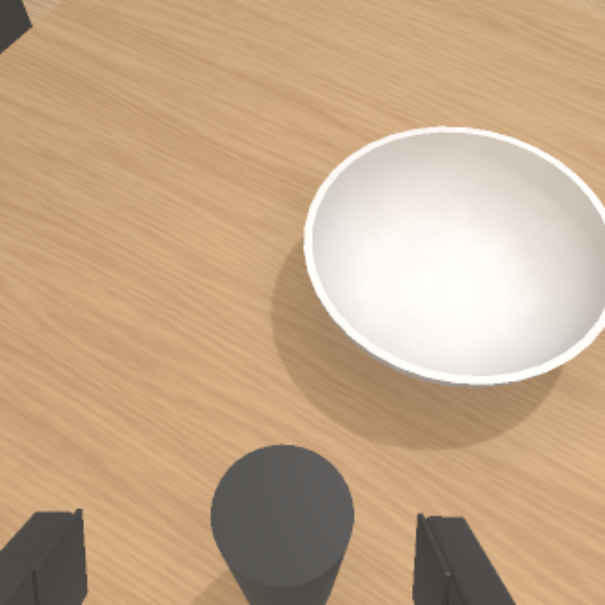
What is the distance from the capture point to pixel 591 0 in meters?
1.645

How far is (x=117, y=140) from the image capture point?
12.22 inches

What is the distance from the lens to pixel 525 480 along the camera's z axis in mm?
225

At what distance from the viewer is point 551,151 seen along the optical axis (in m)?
0.308

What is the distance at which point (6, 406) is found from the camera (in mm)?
238

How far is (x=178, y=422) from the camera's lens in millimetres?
235

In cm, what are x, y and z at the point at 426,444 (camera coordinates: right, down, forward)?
(4.5, 5.2, 23.2)

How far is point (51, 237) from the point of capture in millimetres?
281

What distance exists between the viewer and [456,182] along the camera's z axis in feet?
0.913

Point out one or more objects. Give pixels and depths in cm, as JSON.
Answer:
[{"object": "bowl", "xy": [462, 257], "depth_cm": 27.1}, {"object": "cylinder", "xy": [284, 529], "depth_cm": 13.2}]

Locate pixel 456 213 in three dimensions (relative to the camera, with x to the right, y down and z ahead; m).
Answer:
(0.065, -0.036, 0.280)
